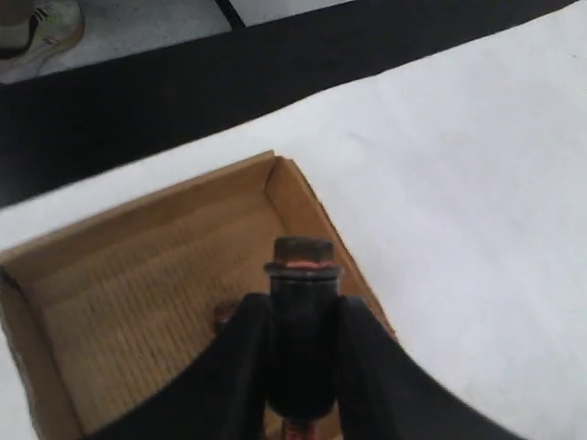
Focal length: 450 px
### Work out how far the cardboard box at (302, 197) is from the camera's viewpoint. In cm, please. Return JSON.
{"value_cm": 27.3}

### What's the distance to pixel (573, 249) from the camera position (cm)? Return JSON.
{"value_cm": 37.9}

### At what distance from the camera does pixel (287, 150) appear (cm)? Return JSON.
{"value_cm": 32.4}

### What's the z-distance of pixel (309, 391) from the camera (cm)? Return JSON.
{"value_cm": 10.5}

